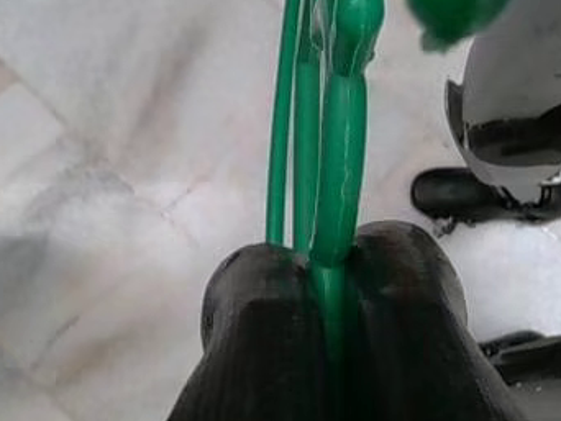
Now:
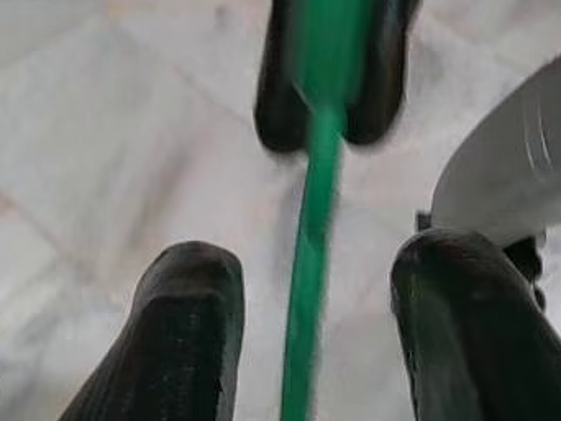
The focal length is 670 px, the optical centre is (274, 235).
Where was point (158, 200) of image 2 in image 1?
[170, 77]
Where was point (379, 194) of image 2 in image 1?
[404, 78]
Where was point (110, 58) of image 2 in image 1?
out of view
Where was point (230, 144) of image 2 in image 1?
[248, 20]
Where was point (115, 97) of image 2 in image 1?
out of view
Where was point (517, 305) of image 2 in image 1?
on the gripper
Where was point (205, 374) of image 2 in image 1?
on the gripper
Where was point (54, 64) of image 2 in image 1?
out of view
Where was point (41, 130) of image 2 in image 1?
out of view
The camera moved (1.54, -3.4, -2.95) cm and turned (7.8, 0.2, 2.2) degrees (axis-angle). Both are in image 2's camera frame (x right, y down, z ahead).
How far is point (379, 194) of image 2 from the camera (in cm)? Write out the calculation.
In image 1: (404, 78)
Lens distortion: small
Corrected for the turn = (404, 78) rotated by (-7.8, -0.2, -2.2) degrees = (394, 167)
Shift in y = 167 − 194 = -27 px
Pixels from centre = 167 − 235 = -68 px
Depth = (focal length × move down − pixels from centre × move ahead) ÷ shift = (670 × (-3.4) − (-68) × (-2.95)) ÷ (-27) = (-2278 − 200.6) ÷ (-27) = -2478.6 ÷ (-27) = 91.8 cm
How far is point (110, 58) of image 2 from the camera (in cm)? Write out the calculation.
In image 1: out of view, so can't triangulate
Depth ≈ 102.9 cm
